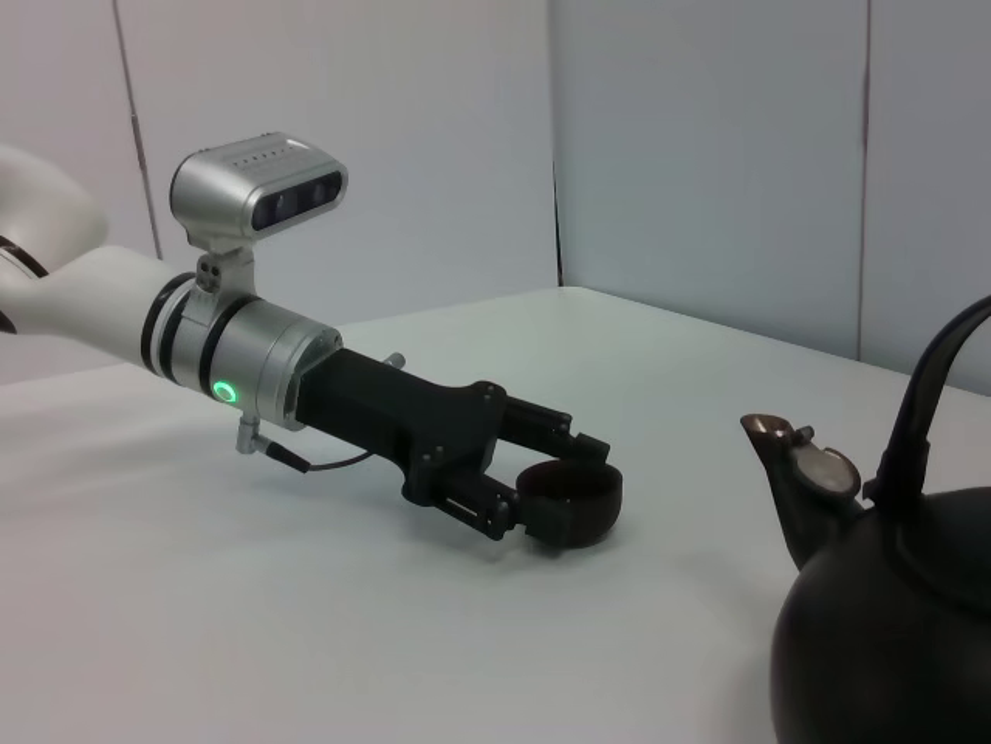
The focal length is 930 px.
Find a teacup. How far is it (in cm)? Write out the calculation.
Pixel: (569, 501)
Edge pixels: (522, 504), (621, 504)
Span in pixels = 621 − 522 = 99 px
Actual span ≈ 4.8 cm
Distance = focal length × actual span ÷ span in pixels = 930 × 4.8 ÷ 99 = 45.1 cm
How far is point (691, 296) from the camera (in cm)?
85.0
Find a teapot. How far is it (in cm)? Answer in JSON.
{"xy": [898, 636], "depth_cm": 21.5}
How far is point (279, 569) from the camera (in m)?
0.44
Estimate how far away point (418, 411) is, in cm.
44.0
